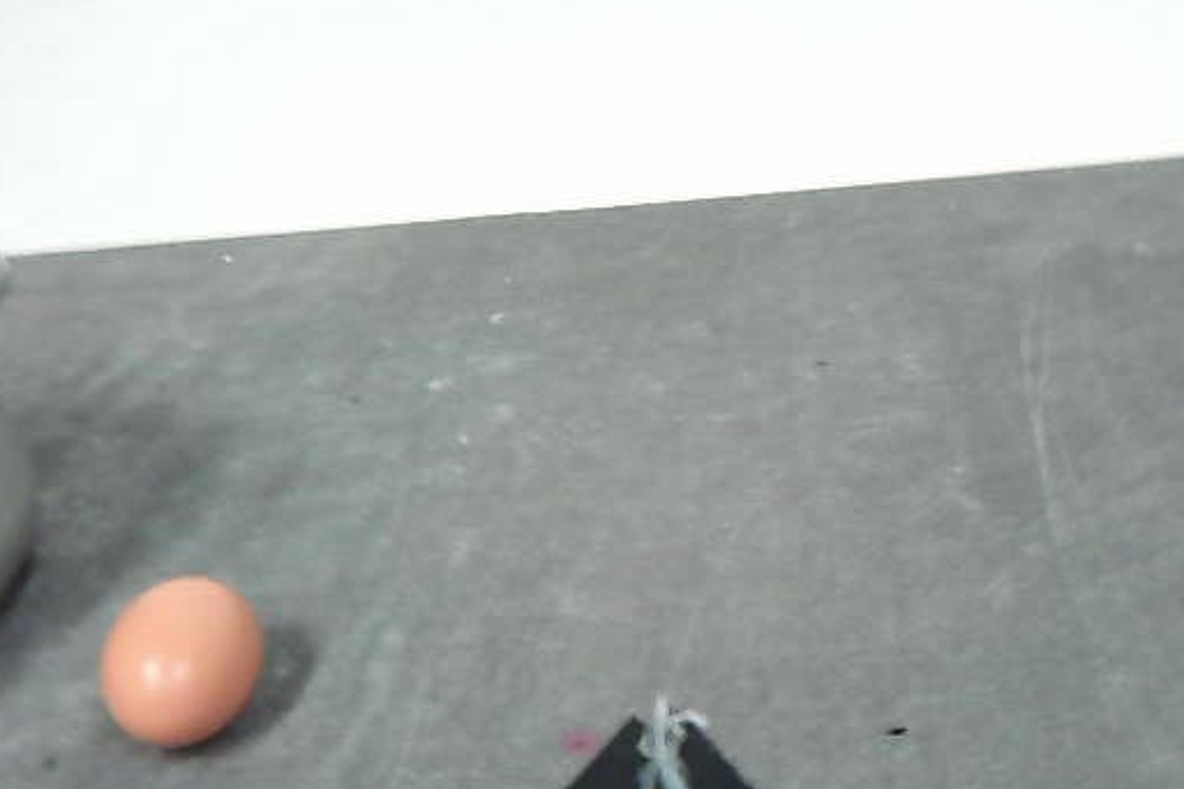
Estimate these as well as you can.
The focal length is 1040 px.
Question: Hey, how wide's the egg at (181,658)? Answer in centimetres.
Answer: The egg at (181,658): about 4.3cm.

